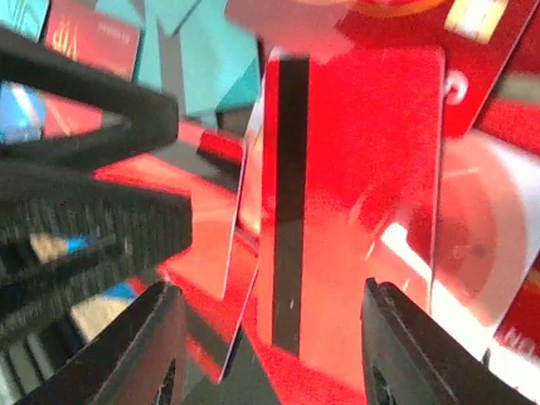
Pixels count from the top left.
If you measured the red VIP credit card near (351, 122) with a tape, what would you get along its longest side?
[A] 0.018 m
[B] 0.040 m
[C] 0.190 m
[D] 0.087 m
D
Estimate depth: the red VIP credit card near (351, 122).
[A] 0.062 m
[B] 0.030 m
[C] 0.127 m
C
